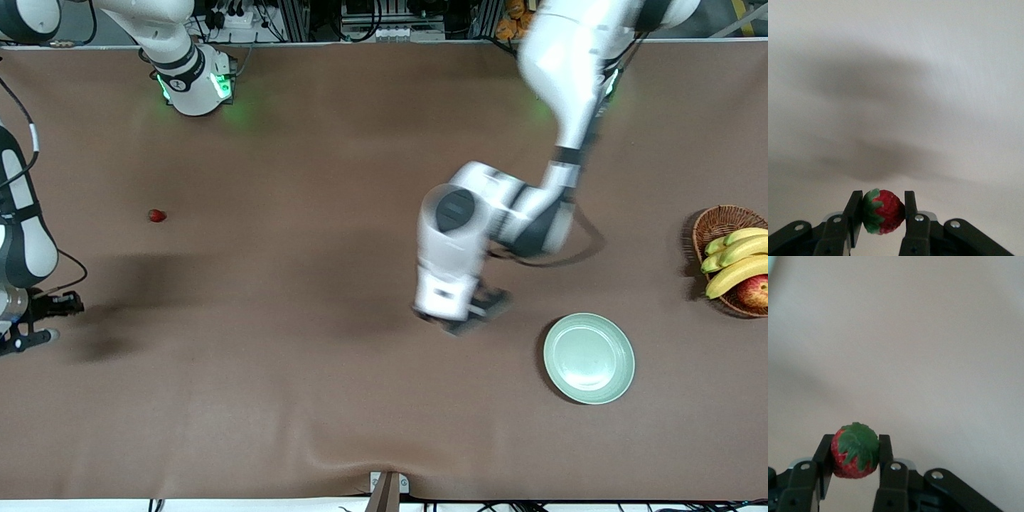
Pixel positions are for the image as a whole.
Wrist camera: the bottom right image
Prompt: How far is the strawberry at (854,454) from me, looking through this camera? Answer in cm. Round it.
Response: 13 cm.

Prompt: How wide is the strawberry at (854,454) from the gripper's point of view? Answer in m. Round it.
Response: The strawberry at (854,454): about 0.03 m.

